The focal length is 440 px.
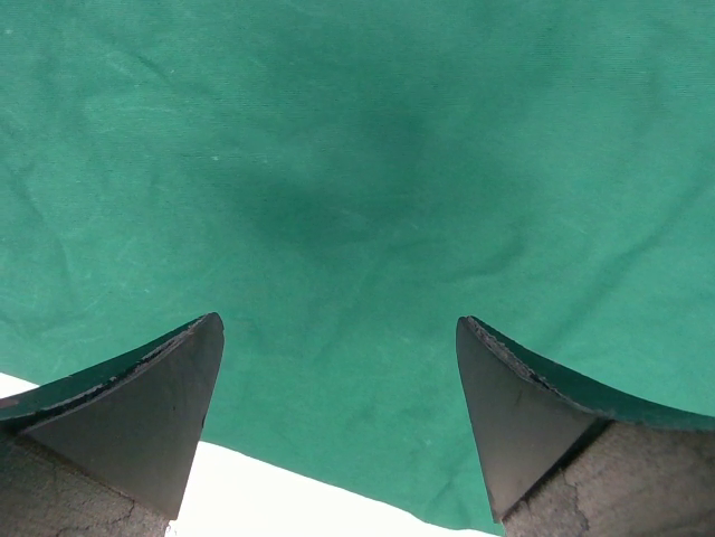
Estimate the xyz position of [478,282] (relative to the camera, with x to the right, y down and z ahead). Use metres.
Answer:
(0.062, 0.004, 0.220)

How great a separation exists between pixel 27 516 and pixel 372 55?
6.76 inches

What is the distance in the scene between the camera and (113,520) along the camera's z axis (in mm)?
84

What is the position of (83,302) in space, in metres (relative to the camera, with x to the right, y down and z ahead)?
(-0.139, 0.015, 0.222)

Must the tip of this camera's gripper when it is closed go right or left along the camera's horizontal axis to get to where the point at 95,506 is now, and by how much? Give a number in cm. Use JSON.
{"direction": "left", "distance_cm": 4.2}

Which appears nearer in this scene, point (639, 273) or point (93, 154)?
point (93, 154)

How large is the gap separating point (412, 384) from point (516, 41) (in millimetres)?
176

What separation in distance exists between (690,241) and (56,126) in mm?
294

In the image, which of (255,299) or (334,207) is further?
(255,299)

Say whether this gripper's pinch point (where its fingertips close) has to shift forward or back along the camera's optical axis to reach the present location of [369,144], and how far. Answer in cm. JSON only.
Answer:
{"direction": "forward", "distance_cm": 3.9}

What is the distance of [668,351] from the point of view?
242 mm

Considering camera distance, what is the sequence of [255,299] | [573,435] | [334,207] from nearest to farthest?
[573,435] → [334,207] → [255,299]

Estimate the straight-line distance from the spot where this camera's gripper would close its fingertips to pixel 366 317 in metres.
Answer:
0.08

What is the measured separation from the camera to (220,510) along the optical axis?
0.985 feet

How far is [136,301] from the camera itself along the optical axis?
222 mm

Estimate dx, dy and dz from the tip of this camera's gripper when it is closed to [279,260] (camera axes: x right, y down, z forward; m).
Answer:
(-0.031, -0.024, 0.063)

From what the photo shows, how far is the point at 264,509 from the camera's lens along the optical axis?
300 mm

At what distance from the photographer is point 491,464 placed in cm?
11.3

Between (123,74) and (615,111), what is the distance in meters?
0.20

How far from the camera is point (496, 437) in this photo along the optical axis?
108 mm

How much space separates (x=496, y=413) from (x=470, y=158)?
120 millimetres

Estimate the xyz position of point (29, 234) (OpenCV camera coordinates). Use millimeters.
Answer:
(-153, -18, 205)

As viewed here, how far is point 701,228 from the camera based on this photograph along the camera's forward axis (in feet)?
0.68

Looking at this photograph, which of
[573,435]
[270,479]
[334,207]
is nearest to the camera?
[573,435]

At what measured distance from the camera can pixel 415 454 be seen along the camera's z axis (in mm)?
277

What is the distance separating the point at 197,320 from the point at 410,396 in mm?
156

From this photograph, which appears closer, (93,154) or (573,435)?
(573,435)
